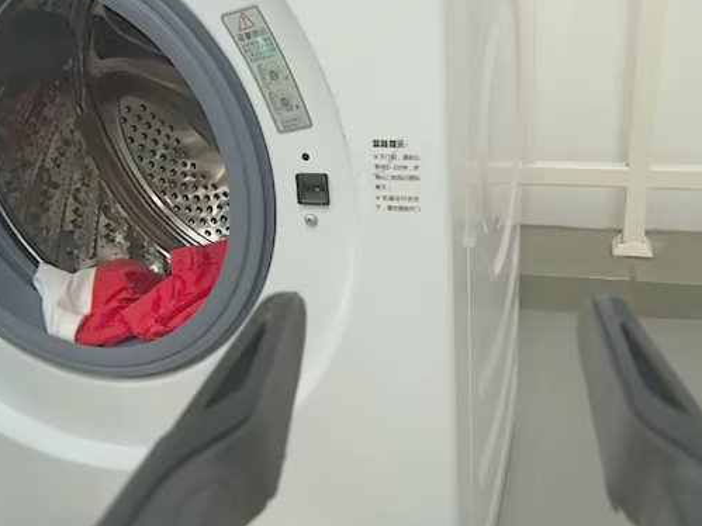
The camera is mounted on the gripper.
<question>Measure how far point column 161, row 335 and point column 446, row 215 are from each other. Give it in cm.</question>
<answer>27.8 centimeters</answer>
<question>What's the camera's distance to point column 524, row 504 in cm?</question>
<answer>82.1 centimeters</answer>
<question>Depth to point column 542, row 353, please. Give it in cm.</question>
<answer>113.1 centimeters</answer>
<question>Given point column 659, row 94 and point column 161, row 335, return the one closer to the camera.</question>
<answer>Point column 161, row 335</answer>
